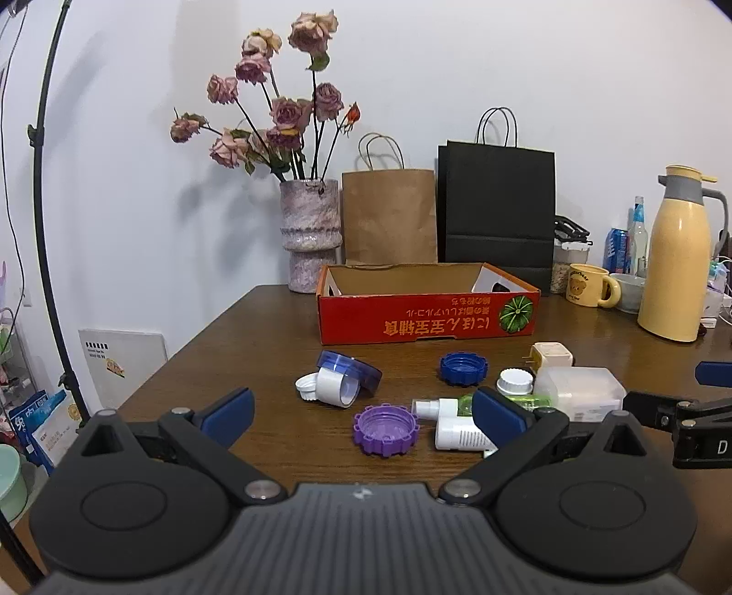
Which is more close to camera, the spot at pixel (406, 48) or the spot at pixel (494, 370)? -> The spot at pixel (494, 370).
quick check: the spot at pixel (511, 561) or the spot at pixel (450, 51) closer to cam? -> The spot at pixel (511, 561).
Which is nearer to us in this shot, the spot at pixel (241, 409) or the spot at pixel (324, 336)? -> The spot at pixel (241, 409).
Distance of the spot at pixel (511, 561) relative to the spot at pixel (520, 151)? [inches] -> Around 29.7 inches.
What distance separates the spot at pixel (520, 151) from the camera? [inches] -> Around 24.4 inches.
